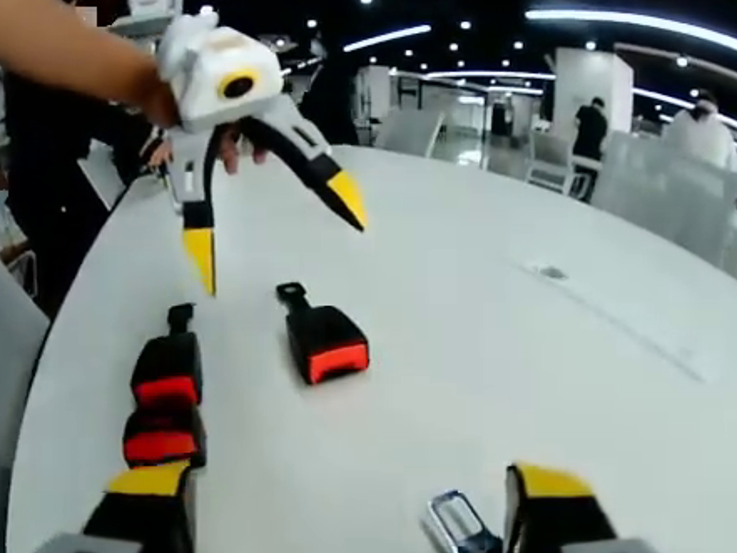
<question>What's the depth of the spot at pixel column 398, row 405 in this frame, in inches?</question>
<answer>~9.0 inches</answer>
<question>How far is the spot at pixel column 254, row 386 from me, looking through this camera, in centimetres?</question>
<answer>~23.8 centimetres</answer>
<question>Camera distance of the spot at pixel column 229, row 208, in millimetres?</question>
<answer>~686 millimetres</answer>
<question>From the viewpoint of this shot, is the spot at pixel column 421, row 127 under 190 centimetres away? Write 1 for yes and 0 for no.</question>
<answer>1</answer>
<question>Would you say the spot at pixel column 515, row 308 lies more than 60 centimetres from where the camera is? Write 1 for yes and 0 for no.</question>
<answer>0</answer>
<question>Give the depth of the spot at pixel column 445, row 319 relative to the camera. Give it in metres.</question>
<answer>~0.325 metres</answer>
